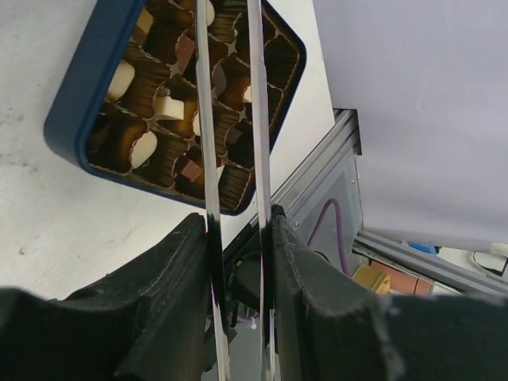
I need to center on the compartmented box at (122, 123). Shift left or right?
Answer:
Left
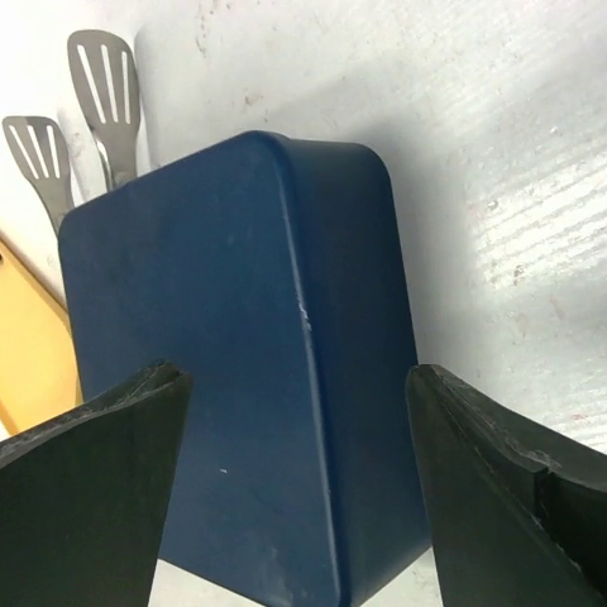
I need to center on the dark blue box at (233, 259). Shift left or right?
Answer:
Left
